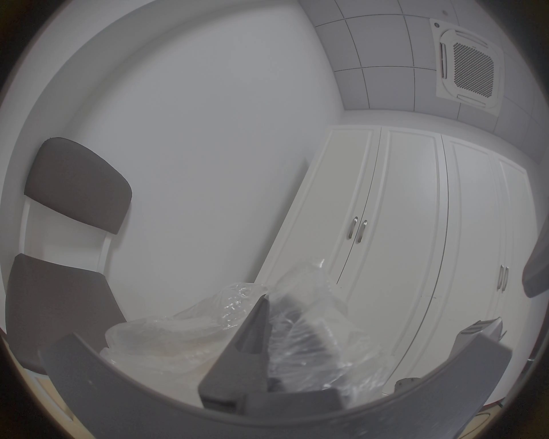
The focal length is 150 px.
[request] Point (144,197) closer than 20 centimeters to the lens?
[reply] Nope
